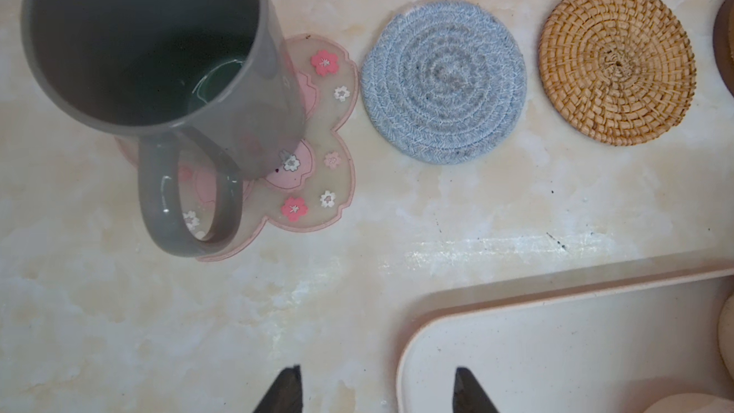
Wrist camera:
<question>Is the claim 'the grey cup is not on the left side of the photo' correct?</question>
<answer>no</answer>
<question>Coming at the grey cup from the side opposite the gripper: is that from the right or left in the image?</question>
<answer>left</answer>
